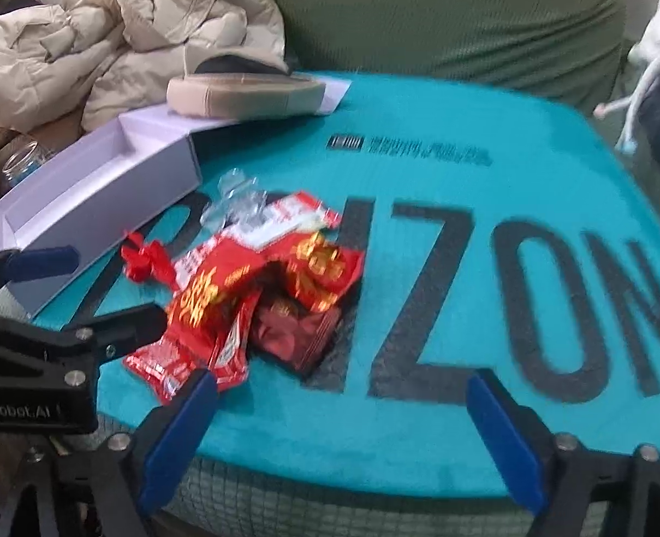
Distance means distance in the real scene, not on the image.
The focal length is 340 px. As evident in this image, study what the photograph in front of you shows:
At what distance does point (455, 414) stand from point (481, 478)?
3.9cm

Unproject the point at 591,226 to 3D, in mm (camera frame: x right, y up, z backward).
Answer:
(258, 44, -257)

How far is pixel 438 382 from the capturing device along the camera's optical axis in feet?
0.57

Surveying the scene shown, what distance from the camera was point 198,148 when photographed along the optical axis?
38.3 centimetres

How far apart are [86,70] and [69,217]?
43.2 cm

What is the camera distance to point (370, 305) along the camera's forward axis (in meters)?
0.21

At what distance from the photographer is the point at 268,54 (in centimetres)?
44.9

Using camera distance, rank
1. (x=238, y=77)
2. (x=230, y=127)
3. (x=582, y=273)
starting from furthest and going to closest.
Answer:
1. (x=230, y=127)
2. (x=238, y=77)
3. (x=582, y=273)

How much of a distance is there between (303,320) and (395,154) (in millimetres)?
228

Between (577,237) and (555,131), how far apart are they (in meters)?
0.25

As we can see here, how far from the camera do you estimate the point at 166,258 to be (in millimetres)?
244

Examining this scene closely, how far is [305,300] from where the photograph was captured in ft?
0.68

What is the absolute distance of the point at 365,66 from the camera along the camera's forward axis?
0.59 meters

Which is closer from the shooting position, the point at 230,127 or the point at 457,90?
the point at 230,127

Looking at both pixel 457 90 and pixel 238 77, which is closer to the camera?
pixel 238 77

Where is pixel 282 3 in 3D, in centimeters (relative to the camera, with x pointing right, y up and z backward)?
(-10.3, 54.6, -52.8)

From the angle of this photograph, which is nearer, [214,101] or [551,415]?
[551,415]

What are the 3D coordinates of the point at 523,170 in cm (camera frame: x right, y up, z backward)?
(21.7, 11.2, -32.2)

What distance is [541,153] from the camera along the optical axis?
0.35m

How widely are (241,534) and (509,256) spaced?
271mm

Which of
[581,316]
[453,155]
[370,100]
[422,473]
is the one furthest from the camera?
[370,100]

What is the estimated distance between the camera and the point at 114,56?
443 mm

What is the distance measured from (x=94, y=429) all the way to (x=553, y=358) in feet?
0.79
